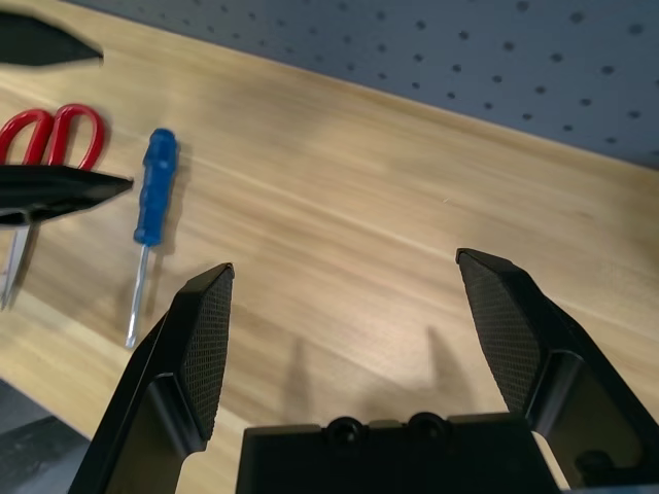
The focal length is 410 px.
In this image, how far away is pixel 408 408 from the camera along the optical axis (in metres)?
0.216

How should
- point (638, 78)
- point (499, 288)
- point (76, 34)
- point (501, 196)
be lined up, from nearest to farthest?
point (499, 288), point (638, 78), point (501, 196), point (76, 34)

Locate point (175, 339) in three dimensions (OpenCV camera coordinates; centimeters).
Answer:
(-3.2, 2.0, 8.8)

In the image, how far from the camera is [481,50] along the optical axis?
0.210 meters

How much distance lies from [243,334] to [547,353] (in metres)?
0.188

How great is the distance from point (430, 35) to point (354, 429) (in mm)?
215

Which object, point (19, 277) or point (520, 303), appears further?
point (19, 277)

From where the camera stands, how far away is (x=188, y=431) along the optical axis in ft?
0.288

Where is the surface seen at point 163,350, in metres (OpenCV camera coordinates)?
(-0.034, 0.022, 0.085)

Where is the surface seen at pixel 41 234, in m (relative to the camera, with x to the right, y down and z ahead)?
(-0.198, -0.009, 0.281)

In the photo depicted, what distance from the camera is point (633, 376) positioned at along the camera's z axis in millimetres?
205

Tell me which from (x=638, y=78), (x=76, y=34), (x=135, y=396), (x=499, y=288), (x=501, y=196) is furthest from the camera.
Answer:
(x=76, y=34)

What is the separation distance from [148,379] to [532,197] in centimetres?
23.0

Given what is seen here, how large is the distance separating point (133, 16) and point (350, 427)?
380mm

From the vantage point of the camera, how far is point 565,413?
80 mm

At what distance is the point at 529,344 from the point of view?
83 mm

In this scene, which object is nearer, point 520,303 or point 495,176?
point 520,303

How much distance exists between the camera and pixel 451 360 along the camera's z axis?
0.717 ft

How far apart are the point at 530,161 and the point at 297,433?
23.5 centimetres

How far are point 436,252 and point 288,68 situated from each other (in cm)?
17.2

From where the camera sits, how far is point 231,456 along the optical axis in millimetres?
226

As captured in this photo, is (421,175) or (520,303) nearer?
(520,303)

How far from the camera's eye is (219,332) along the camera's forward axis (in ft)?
0.365
